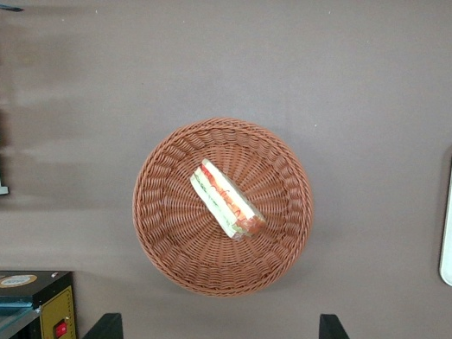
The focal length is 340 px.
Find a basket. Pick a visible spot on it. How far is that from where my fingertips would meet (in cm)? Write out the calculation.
Where the fingertips would meet: pixel (223, 319), depth ≈ 16.3 cm
Basket: pixel (183, 241), depth ≈ 59.7 cm
Ahead = object depth − fingertip depth = 59.7 − 16.3 = 43.4 cm
Right of the fingertips ≈ -10.3 cm
Down from the fingertips ≈ 0.0 cm
Distance = √(ahead² + right² + down²) = √(43.4² + (-10.3)² + 0.0²) = 44.6 cm
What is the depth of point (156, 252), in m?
0.565
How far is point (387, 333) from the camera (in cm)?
63.2
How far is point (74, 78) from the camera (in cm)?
56.6
